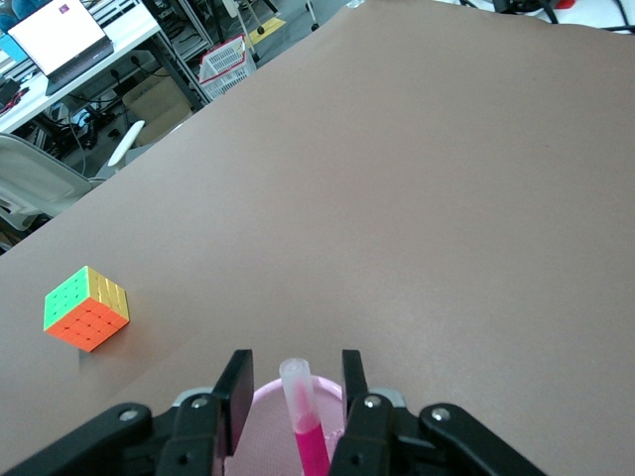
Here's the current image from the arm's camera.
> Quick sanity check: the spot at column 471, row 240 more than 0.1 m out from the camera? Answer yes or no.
Yes.
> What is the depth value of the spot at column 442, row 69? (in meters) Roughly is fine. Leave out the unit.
0.49
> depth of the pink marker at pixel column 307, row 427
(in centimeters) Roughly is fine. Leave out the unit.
19
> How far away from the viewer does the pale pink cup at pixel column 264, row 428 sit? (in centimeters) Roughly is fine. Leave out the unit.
22
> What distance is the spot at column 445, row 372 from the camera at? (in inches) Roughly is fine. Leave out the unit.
11
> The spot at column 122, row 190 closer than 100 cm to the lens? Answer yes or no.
Yes.
